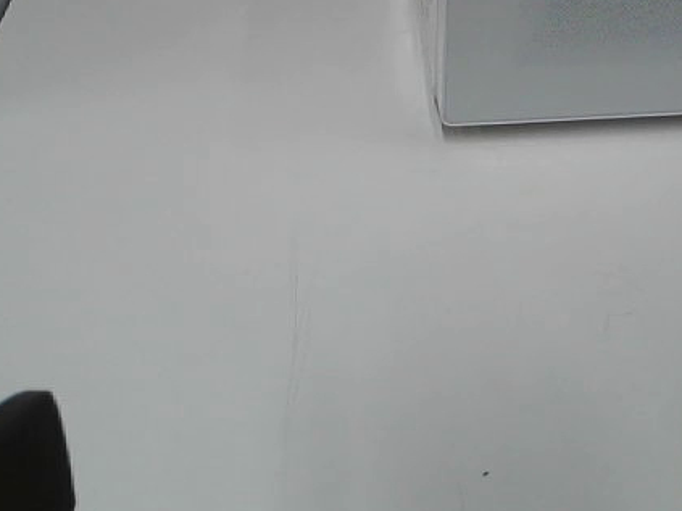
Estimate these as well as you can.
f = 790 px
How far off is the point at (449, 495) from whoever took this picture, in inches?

Depth: 14.5 in.

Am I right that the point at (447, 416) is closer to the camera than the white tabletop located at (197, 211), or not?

Yes

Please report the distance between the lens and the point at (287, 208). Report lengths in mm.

The camera is 498 mm from the point at (287, 208).

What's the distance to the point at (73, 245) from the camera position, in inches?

Around 19.4 in.

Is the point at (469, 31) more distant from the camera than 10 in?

Yes

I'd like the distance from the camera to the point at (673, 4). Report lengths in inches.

About 17.5 in from the camera.

